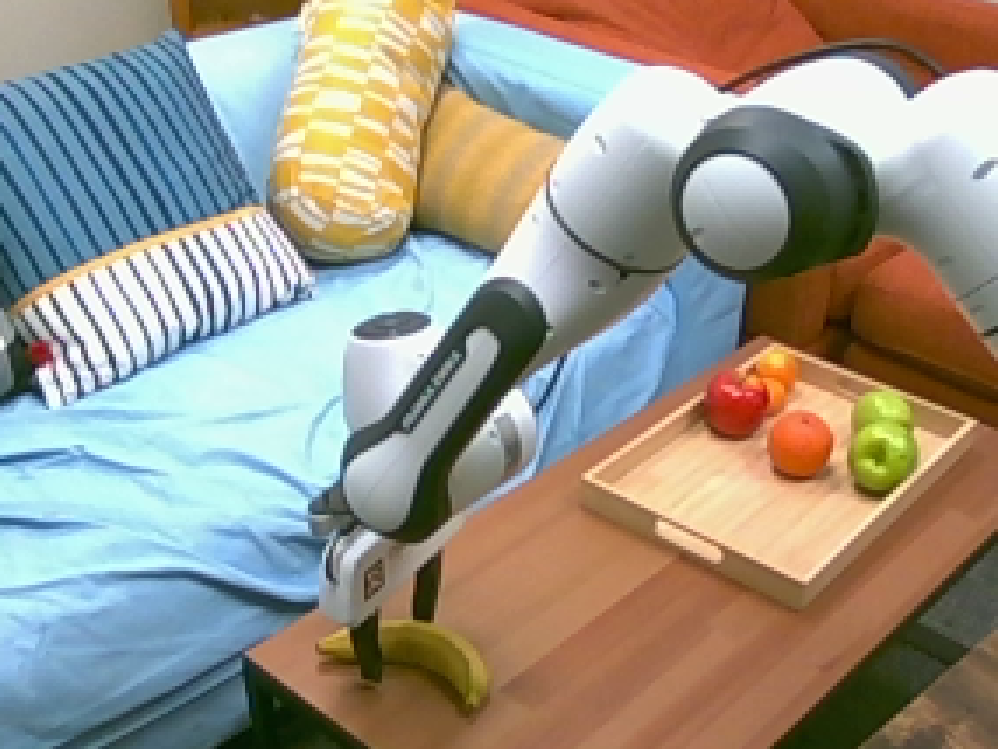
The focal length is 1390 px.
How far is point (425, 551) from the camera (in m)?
1.30
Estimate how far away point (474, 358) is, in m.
0.99
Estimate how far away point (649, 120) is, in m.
0.90
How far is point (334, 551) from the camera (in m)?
1.18
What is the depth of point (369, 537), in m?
1.21
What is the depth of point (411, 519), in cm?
106.8
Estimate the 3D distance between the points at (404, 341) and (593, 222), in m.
0.25
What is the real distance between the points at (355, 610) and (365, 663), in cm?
10.7
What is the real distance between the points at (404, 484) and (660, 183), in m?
0.30
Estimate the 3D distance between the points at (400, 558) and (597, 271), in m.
0.40
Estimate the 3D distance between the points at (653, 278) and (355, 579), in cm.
39.3
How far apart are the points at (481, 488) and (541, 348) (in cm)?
16.8
